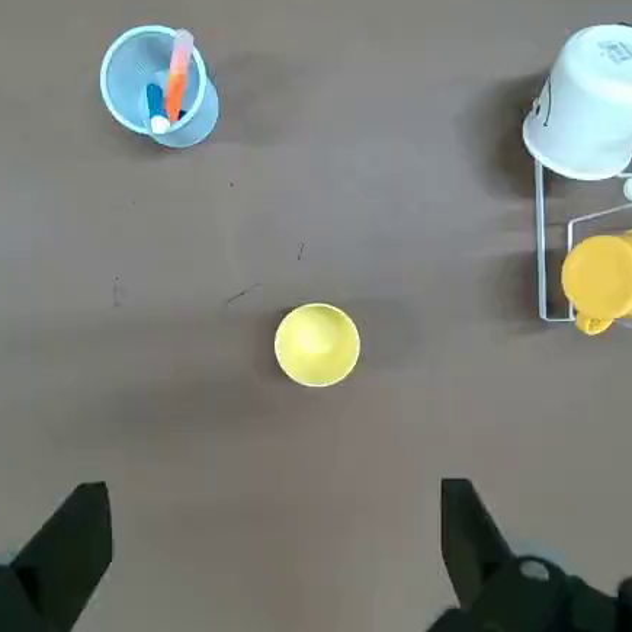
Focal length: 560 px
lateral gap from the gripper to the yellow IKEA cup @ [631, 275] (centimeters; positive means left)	-25
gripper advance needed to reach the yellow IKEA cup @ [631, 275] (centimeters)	27
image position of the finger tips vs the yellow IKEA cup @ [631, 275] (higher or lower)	lower
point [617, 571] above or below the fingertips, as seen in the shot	below
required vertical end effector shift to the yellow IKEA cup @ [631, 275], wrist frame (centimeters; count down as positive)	-3
